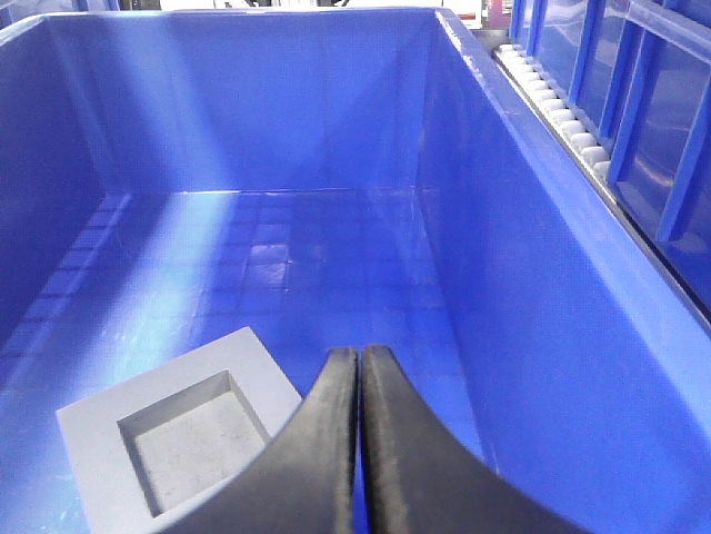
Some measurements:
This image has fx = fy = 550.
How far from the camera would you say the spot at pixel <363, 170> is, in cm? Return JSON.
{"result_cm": 53.6}
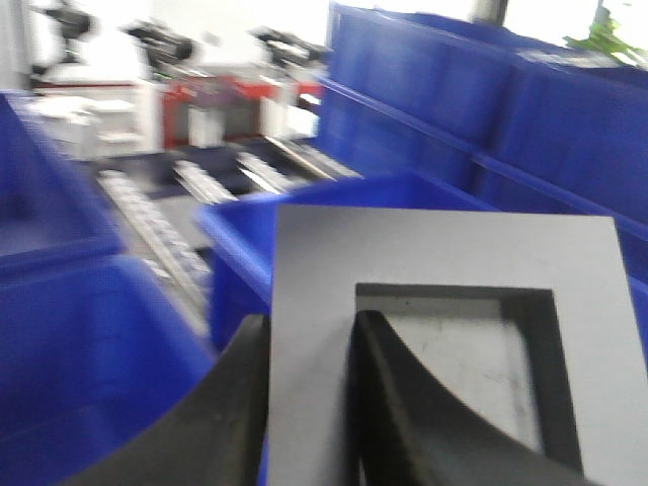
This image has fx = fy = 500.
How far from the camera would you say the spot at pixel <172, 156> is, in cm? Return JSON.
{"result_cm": 104.5}
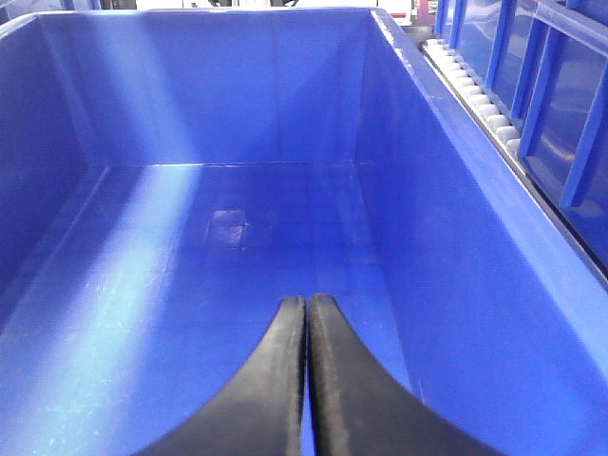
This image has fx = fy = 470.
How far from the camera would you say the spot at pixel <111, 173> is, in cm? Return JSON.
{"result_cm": 53.3}
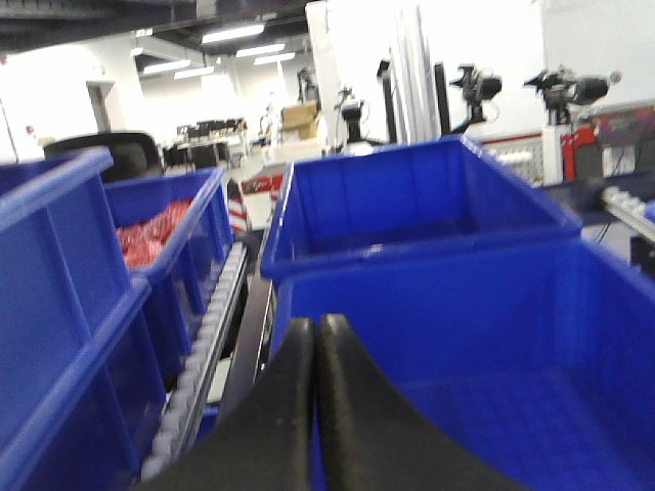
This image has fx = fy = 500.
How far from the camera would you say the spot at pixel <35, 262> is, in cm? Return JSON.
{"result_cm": 39.6}
